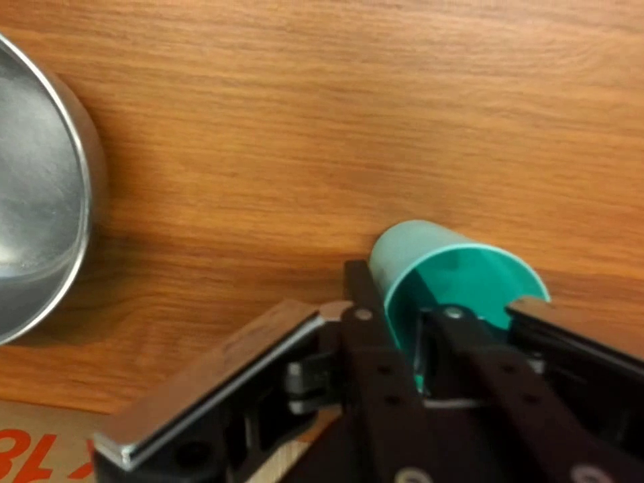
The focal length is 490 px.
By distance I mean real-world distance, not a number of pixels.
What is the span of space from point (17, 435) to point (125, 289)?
8.5 cm

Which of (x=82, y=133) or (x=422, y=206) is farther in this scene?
(x=422, y=206)

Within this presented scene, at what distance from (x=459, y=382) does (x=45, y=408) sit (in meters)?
0.23

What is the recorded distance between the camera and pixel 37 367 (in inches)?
9.48

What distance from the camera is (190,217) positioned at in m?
0.22

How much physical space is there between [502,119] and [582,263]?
3.03 inches

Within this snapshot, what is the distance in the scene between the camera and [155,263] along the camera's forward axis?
227 mm

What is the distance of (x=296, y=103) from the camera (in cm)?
20.9

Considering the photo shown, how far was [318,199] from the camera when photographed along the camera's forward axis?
220mm

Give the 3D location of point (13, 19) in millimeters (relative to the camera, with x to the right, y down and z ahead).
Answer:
(-128, -92, 198)

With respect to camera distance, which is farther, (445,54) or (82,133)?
(445,54)

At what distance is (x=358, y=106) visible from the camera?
0.21 meters

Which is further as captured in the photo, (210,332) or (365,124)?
(210,332)

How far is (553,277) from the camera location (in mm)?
233

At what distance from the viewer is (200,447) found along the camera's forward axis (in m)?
0.09

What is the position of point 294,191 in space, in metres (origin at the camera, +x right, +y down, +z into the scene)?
(-0.012, -0.022, 0.219)

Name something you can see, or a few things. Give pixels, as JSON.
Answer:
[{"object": "cup", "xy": [416, 240]}]

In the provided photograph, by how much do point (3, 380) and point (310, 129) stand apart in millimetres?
200
